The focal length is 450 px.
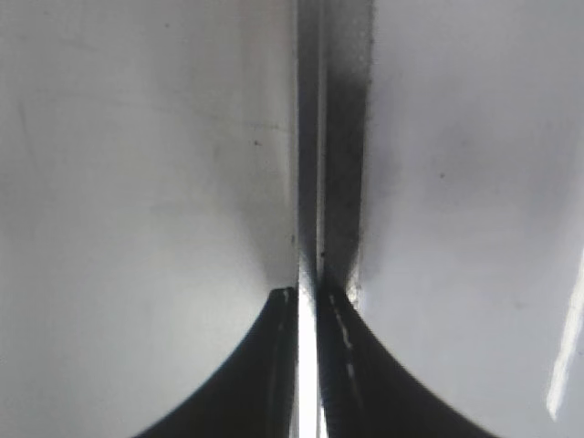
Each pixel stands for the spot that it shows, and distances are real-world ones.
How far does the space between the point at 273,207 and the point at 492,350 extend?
7.3 centimetres

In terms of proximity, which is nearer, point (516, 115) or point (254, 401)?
point (254, 401)

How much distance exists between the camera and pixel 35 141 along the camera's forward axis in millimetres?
109

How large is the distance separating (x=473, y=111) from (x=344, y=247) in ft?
0.144

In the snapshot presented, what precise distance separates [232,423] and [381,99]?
73mm

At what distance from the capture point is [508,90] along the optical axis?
0.330ft

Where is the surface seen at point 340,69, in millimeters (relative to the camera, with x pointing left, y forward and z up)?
(-11, 100, 30)

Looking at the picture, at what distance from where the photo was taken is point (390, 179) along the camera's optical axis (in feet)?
0.355

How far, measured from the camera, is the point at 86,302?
0.414 ft

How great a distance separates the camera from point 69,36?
100mm

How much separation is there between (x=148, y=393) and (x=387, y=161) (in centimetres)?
9.9

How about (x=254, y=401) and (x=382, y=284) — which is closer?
(x=254, y=401)

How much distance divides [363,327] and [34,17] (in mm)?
96

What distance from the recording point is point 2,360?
13.2 centimetres

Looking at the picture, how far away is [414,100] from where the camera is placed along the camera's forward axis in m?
0.102

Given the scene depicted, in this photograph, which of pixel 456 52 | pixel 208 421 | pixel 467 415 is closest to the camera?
pixel 208 421

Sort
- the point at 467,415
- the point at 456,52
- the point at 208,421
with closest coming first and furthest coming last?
1. the point at 208,421
2. the point at 456,52
3. the point at 467,415

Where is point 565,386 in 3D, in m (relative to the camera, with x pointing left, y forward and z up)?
(-0.078, 0.129, -0.052)

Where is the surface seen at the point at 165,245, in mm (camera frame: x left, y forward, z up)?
(33, 119, -11)

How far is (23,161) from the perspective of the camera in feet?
0.364

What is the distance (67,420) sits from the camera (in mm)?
141

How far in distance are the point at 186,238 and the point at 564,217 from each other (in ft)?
0.311
